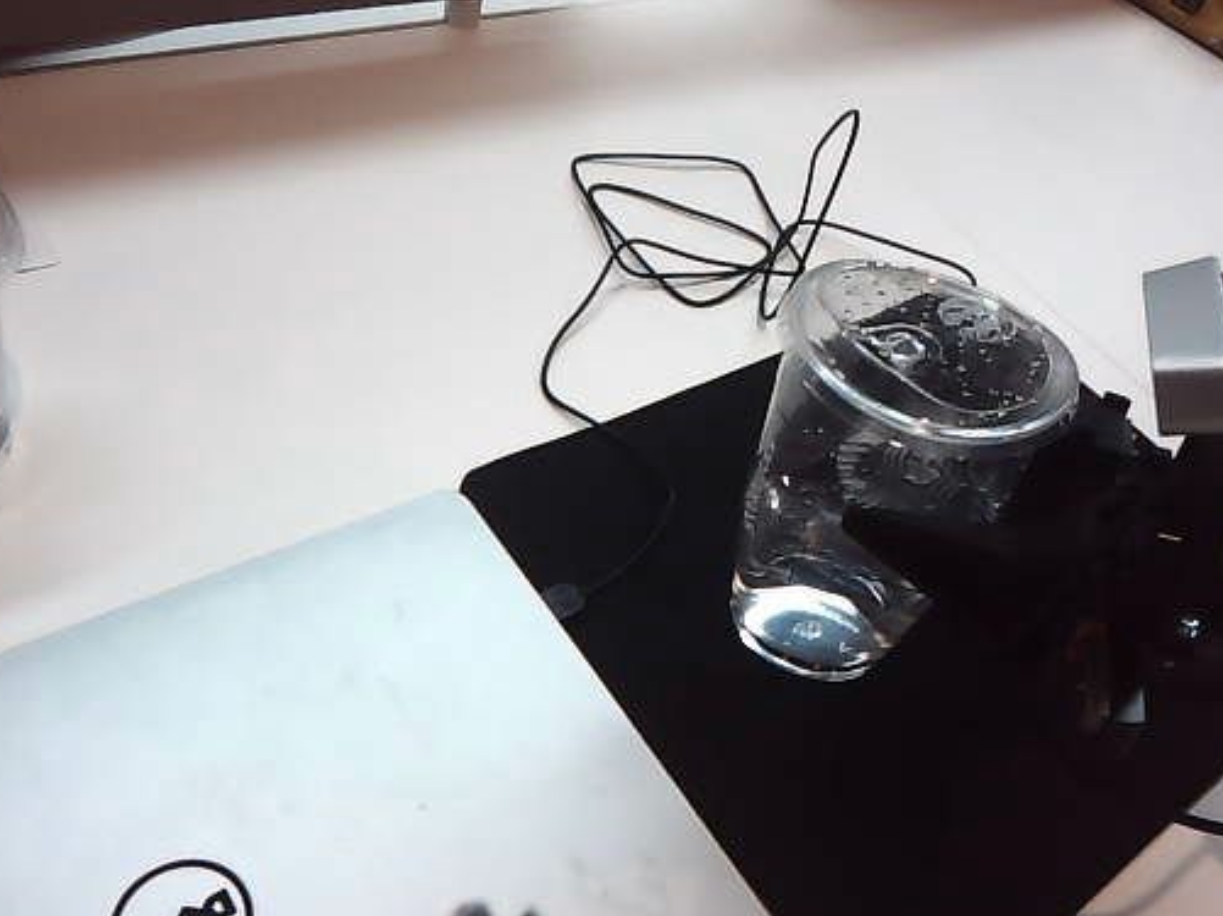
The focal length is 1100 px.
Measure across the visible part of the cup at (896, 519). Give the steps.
Real size: about 15.6 cm
Endpoints: (866, 670), (944, 280)
Size in pixels = sqrt((944 - 866)^2 + (670 - 280)^2) = 398 px
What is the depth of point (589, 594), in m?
0.461
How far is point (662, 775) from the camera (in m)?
0.401
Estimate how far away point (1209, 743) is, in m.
0.488
